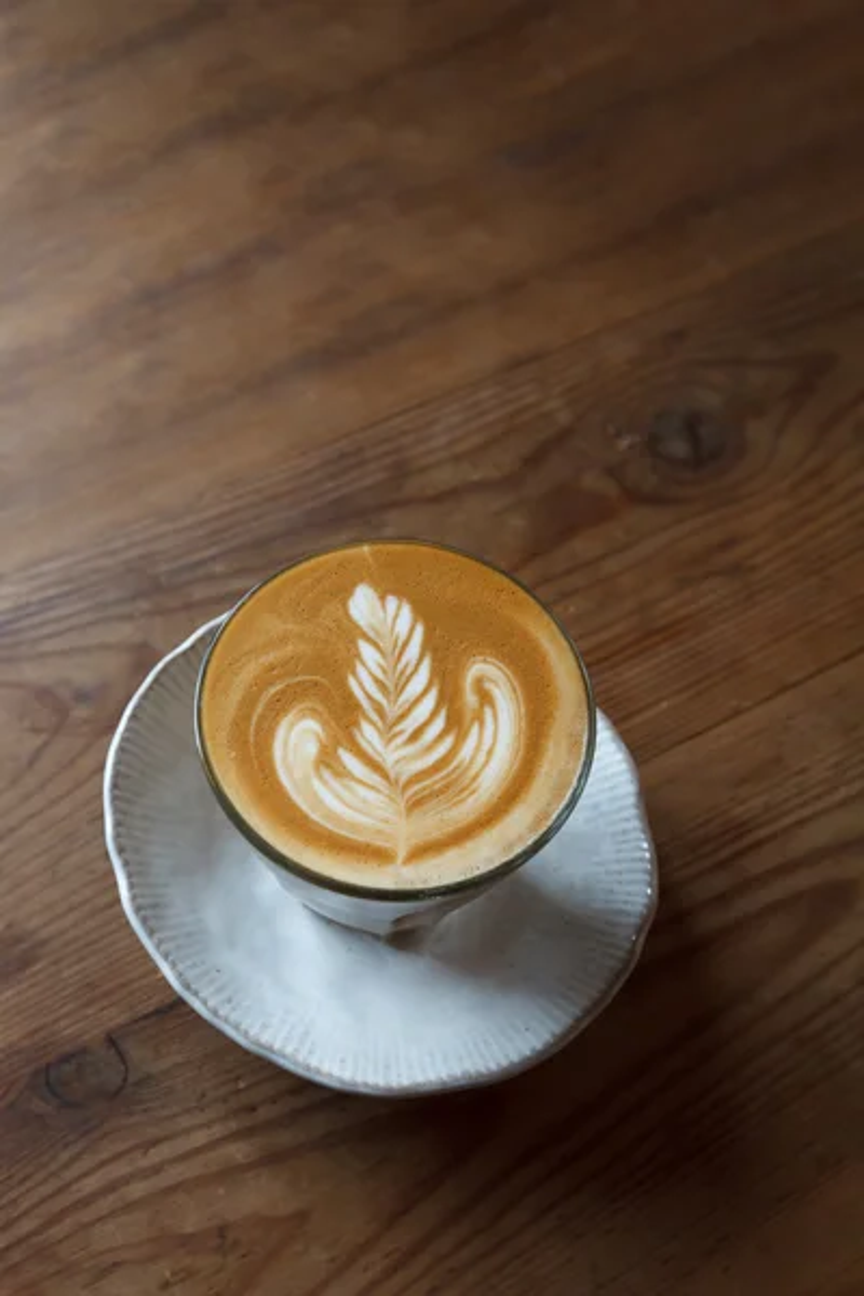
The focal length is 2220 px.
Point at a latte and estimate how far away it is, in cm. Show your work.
Location: (394, 716)
Opposite edges: (199, 694), (588, 737)
Apparent size = √((588 - 199)² + (737 - 694)²) = 391 px
Real size ≈ 9.1 cm
Depth = focal length × real size / apparent size = 2220 × 9.1 / 391 = 51.7 cm
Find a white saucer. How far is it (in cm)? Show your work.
Location: (351, 975)
Opposite edges: (113, 862), (618, 983)
Apparent size = √((618 - 113)² + (983 - 862)²) = 519 px
Real size ≈ 12.5 cm
Depth = focal length × real size / apparent size = 2220 × 12.5 / 519 = 53.5 cm
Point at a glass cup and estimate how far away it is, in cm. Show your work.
Location: (385, 899)
Opposite edges: (251, 843), (588, 774)
Apparent size = √((588 - 251)² + (843 - 774)²) = 344 px
Real size ≈ 7.8 cm
Depth = focal length × real size / apparent size = 2220 × 7.8 / 344 = 50.3 cm
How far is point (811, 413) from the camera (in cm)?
64.6
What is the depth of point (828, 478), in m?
0.63
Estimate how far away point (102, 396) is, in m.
0.63
